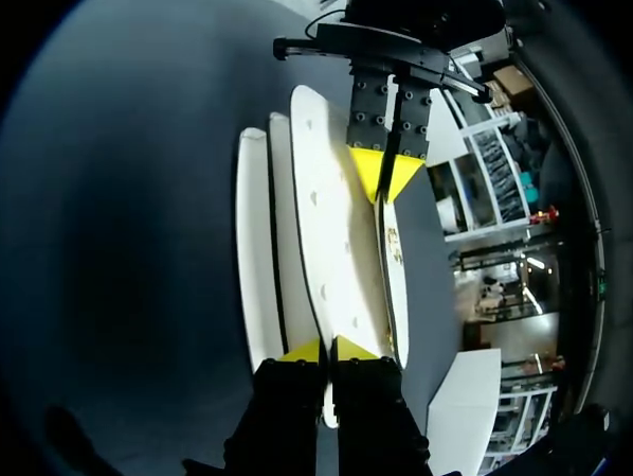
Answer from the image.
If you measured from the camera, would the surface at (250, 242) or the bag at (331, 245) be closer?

the bag at (331, 245)

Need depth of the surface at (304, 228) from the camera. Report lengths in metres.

0.106 m

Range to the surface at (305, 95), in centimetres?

13.2 cm

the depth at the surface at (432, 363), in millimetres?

348 mm

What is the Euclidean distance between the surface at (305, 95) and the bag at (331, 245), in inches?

4.0 in

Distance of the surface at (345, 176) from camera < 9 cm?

no

